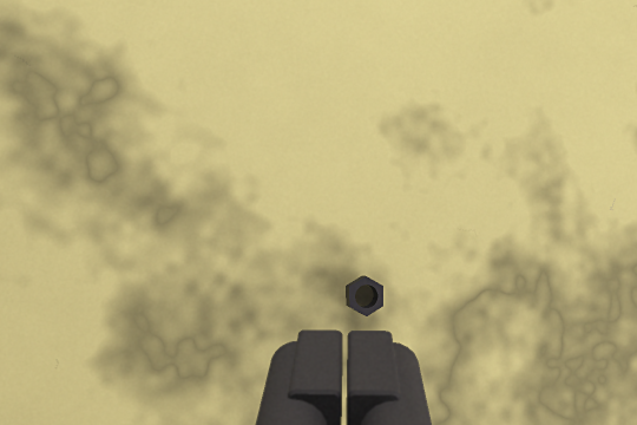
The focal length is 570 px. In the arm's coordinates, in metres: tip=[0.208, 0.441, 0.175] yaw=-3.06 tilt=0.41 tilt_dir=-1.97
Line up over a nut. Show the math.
Nut: pixel (375, 300)
Going straight down, the gripper lands at: (291, 314)
Offset right in the image: about 0.031 m
Offset up in the image: about 0.006 m
Image right, in the arm's axes = (cos(yaw), sin(yaw)) = (cos(-3.06), sin(-3.06)) = (-0.997, -0.082)
Image up, in the arm's axes = (-sin(yaw), cos(yaw)) = (0.082, -0.997)
Move = offset right * image right + offset up * image up = 0.031 * (-0.997, -0.082) + 0.006 * (0.082, -0.997) = (-0.030, -0.009) m
Target = tip + move = (0.208, 0.441) + (-0.030, -0.009) = (0.178, 0.432) m
Length of the move = sqrt((-0.030)^2 + (-0.009)^2) = 0.031 m
Lined up to begin with (within 0.02 m)? 0.031 >= 0.02, so no
